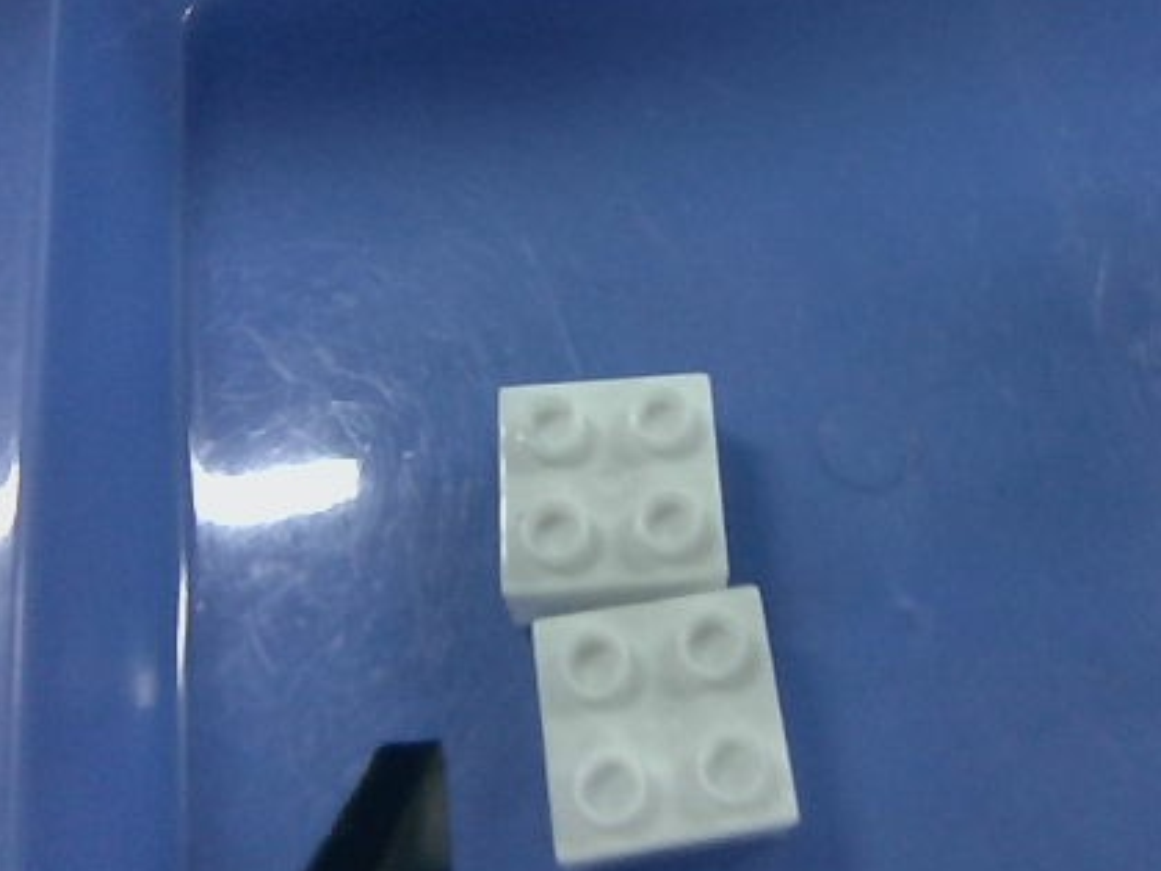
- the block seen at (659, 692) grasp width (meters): 0.03
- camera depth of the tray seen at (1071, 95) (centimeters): 25
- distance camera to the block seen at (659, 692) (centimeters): 18
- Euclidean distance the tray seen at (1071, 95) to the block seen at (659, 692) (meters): 0.14
